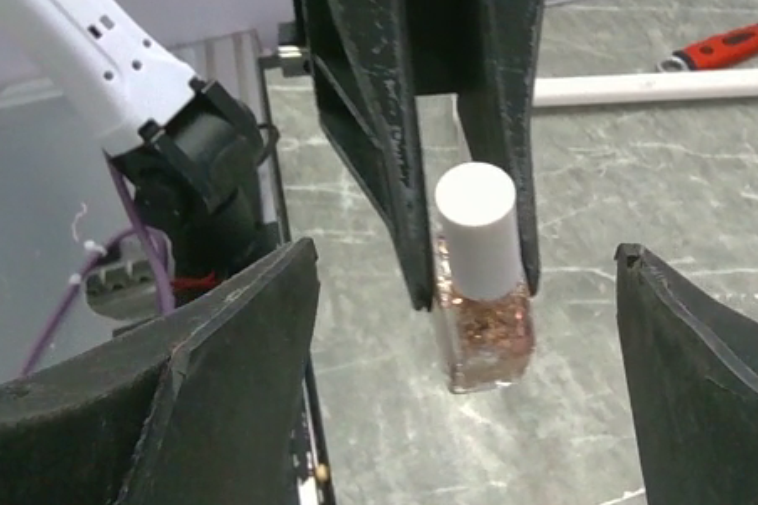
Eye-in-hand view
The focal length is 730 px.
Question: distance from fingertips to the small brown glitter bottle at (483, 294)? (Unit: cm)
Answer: 1.5

